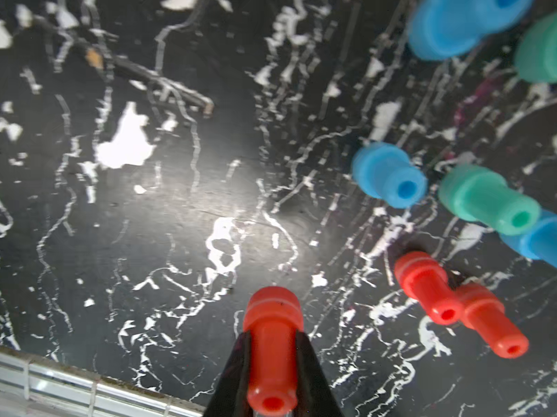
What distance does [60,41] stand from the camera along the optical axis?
0.116 metres

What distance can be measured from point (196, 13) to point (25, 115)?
0.366 feet

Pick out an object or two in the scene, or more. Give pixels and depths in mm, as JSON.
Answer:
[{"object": "red stamp", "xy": [272, 311], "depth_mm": 89}]

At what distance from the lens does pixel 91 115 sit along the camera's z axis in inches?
5.08

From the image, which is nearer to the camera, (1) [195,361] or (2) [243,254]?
(2) [243,254]

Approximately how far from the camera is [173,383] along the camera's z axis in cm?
22.1

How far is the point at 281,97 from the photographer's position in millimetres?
123

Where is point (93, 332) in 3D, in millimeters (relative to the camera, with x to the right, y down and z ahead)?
(-158, 100, 197)

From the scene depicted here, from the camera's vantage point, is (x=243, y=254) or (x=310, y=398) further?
(x=243, y=254)

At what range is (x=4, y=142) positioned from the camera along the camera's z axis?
0.445ft

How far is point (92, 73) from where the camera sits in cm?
12.1

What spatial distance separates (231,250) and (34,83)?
13.7 cm

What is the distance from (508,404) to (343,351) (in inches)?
6.63

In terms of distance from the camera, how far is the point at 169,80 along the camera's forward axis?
0.121m

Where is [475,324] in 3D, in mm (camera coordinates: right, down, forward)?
(128, 71, 152)

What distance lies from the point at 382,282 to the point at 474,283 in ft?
0.207

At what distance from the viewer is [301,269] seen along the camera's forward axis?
164 mm

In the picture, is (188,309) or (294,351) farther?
(188,309)
